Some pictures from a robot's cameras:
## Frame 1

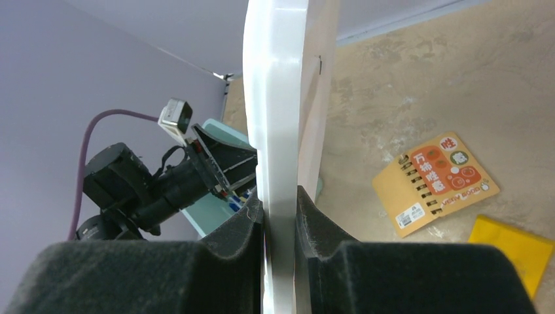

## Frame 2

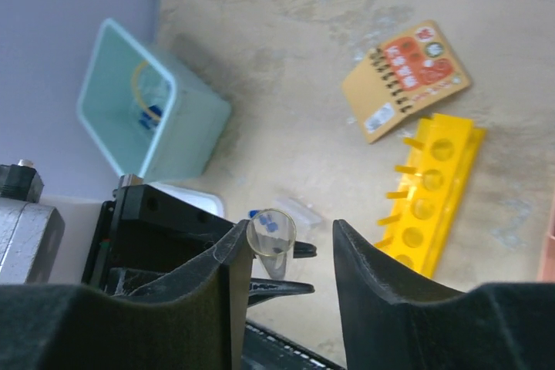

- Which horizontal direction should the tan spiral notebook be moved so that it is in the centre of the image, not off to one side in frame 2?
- Left
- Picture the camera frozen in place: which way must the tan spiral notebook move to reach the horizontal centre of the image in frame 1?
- Left
